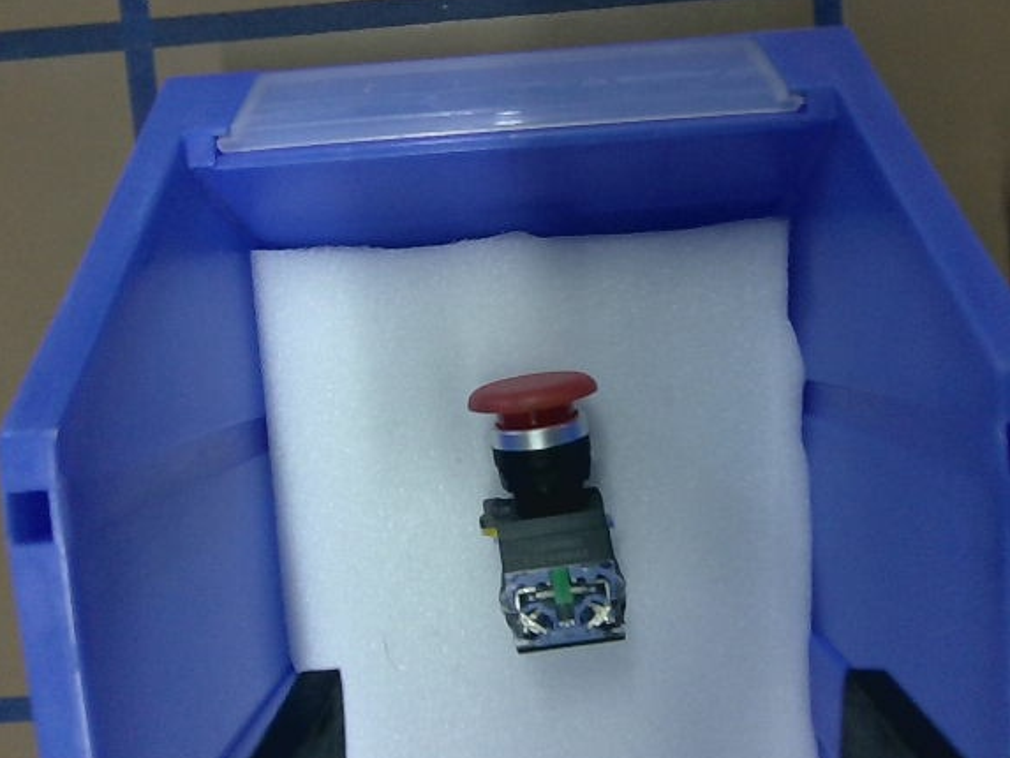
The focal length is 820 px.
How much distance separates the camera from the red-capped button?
8.9in
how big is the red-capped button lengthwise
1.4in
